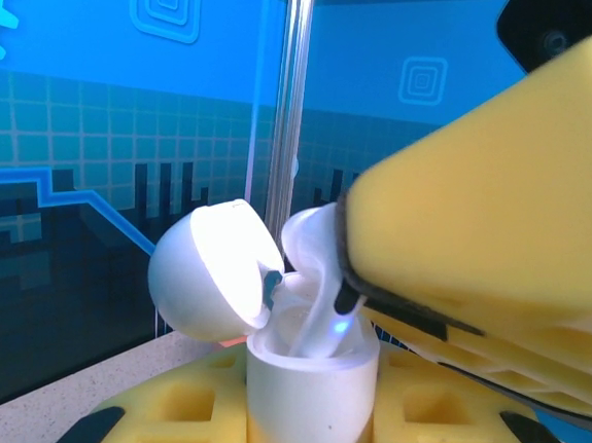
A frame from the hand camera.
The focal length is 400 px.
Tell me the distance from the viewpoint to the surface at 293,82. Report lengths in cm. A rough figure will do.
77 cm
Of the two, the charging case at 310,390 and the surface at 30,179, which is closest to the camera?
the charging case at 310,390
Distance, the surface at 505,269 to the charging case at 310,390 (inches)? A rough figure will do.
1 in
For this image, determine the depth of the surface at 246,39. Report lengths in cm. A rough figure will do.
70 cm
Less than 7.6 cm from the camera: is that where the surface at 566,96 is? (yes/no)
yes
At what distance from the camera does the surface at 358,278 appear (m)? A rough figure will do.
0.05 m
